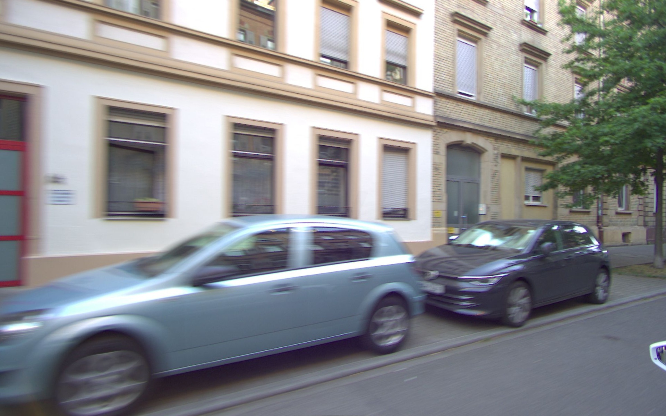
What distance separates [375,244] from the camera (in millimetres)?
3847

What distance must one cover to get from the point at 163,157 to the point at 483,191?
1019 cm

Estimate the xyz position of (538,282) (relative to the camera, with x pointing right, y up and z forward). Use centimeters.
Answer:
(297, -102, 500)

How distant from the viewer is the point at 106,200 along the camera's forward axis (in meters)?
7.09

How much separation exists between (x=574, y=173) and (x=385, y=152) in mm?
5798

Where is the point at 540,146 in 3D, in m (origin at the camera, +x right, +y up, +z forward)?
(7.91, 2.38, 13.14)

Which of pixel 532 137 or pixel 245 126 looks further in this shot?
pixel 532 137

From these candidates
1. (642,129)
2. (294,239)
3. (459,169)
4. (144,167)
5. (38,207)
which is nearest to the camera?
(294,239)

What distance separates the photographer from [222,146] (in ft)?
24.7

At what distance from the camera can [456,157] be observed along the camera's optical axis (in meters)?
11.8

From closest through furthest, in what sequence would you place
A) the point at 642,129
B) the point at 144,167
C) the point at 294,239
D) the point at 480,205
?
1. the point at 294,239
2. the point at 144,167
3. the point at 642,129
4. the point at 480,205

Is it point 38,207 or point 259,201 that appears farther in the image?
point 259,201

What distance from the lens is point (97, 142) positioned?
6.36 m

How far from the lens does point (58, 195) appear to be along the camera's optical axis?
609cm

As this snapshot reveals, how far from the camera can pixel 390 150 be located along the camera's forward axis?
1017 cm

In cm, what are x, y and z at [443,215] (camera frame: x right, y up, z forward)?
(350, -15, 1108)

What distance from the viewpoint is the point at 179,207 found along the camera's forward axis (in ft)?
23.3

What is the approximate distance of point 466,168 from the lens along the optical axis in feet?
42.1

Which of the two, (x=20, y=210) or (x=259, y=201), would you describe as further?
(x=259, y=201)

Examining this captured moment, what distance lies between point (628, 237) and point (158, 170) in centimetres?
2155

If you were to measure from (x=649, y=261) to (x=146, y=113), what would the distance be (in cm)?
1429

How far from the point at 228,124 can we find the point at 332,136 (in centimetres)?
269

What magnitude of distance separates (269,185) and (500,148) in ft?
29.0
